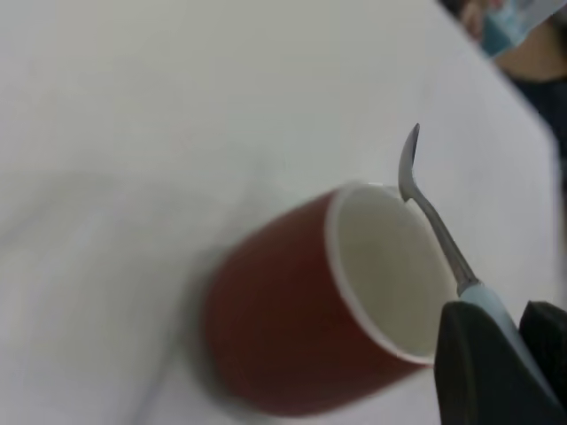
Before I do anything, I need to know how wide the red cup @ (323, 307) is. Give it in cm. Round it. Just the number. 11
